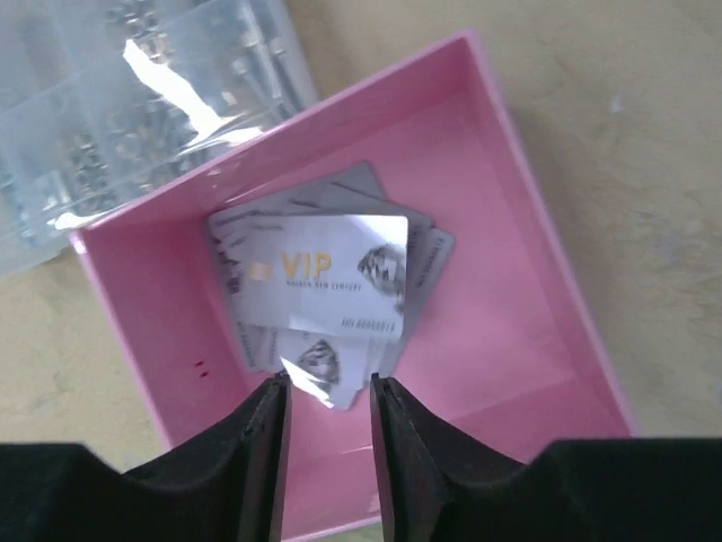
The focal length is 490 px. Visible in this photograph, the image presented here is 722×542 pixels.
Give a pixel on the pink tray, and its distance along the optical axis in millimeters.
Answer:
[539, 215], 163 millimeters

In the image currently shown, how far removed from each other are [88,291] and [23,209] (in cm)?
6.3

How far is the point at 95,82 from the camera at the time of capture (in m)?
0.22

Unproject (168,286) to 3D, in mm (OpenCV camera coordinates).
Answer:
(-92, 7, 229)

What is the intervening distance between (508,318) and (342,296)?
0.263ft

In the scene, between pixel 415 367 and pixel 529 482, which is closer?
pixel 529 482

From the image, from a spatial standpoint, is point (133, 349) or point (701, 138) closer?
point (133, 349)

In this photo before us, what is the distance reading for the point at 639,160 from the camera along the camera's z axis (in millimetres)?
222

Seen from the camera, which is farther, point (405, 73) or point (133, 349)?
point (133, 349)

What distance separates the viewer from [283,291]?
24.9 cm

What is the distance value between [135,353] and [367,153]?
0.14m

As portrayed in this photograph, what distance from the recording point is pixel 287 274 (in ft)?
0.81

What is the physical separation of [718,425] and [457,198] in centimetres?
15.7

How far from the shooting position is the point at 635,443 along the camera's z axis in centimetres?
3.4

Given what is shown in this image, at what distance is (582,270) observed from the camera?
23.1 cm

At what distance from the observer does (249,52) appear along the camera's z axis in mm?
207

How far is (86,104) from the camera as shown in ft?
0.72

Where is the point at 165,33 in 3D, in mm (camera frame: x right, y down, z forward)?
(-86, -104, 211)
